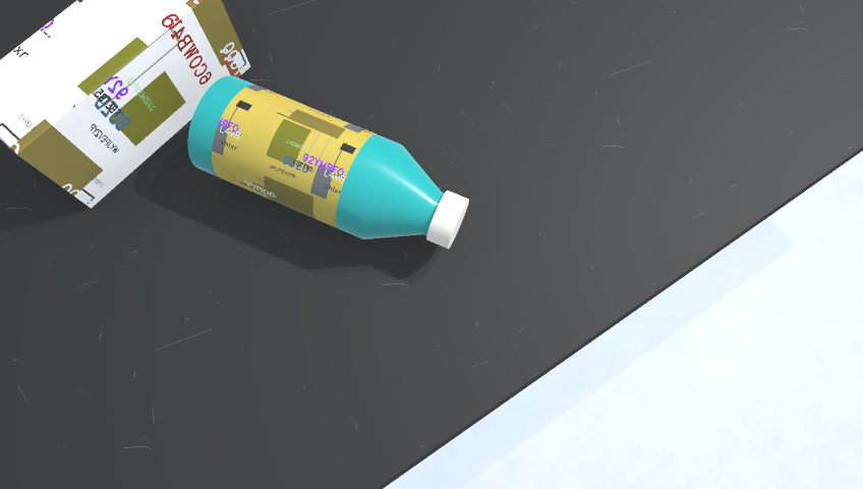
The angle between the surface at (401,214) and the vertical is 42 deg.
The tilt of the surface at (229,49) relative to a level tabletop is 90 deg.
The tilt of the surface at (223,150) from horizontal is 45 deg.
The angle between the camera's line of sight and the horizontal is 72 deg.
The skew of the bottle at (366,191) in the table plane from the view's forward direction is 70 deg.
